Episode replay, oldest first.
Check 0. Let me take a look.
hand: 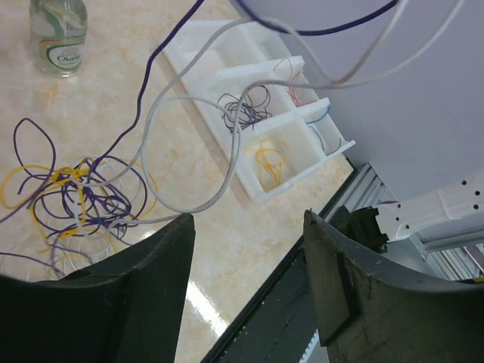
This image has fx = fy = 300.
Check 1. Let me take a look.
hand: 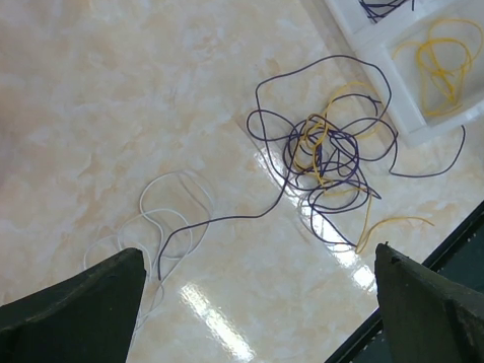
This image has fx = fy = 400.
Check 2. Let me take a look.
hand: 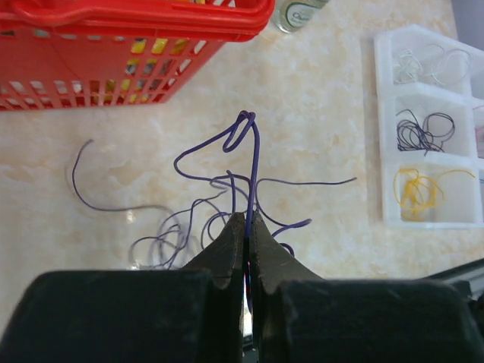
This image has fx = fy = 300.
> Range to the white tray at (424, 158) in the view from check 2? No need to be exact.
The white tray at (424, 158) in the view from check 2 is at a depth of 49 centimetres.
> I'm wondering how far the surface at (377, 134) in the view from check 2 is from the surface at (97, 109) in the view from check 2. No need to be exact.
Between the surface at (97, 109) in the view from check 2 and the surface at (377, 134) in the view from check 2, the distance is 48 centimetres.
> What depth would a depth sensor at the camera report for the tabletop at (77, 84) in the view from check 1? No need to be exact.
The tabletop at (77, 84) in the view from check 1 has a depth from the camera of 39 centimetres.
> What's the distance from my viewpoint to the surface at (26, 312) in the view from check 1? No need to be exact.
The distance between the lens and the surface at (26, 312) in the view from check 1 is 9 centimetres.
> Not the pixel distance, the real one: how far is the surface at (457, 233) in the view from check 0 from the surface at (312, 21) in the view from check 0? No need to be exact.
Measured point to point, the surface at (457, 233) in the view from check 0 and the surface at (312, 21) in the view from check 0 are 68 centimetres apart.
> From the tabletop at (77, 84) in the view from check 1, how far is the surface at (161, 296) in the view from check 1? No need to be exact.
The real-world distance between the tabletop at (77, 84) in the view from check 1 and the surface at (161, 296) in the view from check 1 is approximately 22 centimetres.
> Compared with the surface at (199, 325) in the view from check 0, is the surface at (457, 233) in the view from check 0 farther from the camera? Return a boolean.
true
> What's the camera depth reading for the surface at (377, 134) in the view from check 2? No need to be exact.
The distance from the camera to the surface at (377, 134) in the view from check 2 is 56 centimetres.
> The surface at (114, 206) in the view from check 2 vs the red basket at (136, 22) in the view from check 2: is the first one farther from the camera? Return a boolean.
true
